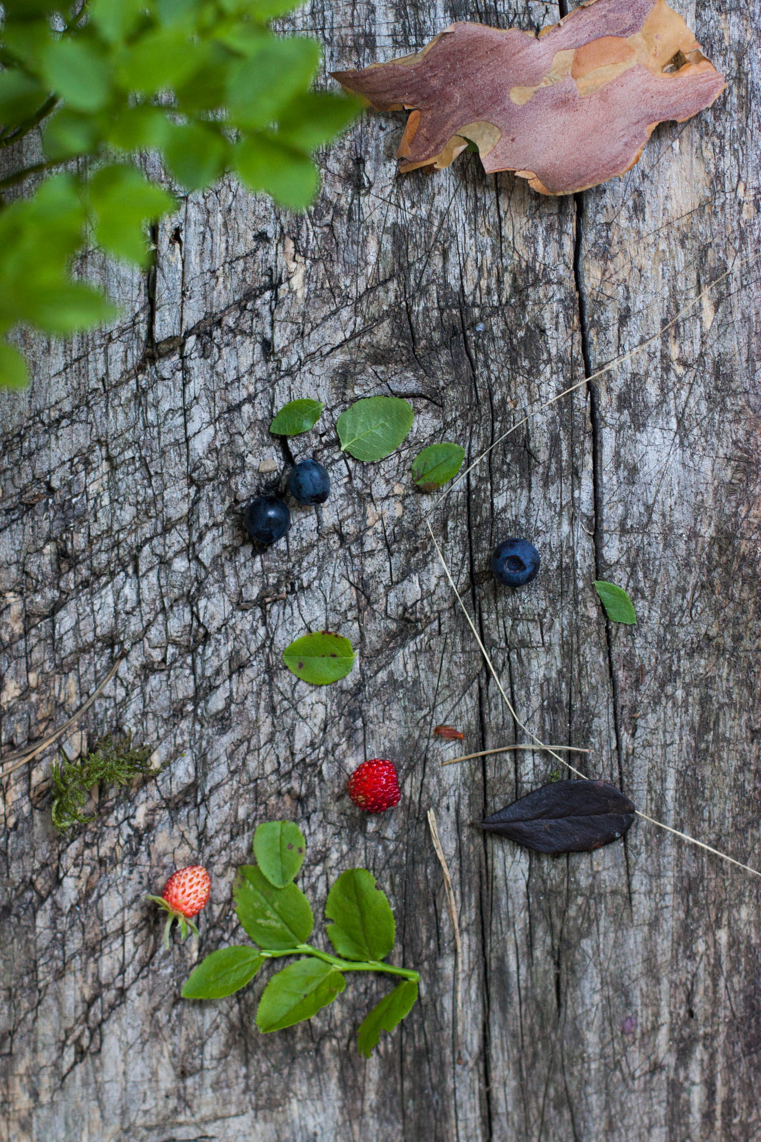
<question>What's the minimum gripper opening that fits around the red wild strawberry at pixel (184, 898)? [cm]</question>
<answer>1.0</answer>
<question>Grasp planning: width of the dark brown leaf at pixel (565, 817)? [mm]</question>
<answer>13</answer>
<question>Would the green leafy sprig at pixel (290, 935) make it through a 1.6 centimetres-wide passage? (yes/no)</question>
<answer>No</answer>
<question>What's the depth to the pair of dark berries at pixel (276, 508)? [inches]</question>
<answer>6.4</answer>
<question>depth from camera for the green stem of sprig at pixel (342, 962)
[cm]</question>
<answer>16.4</answer>
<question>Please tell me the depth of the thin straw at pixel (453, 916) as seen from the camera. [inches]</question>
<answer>6.6</answer>
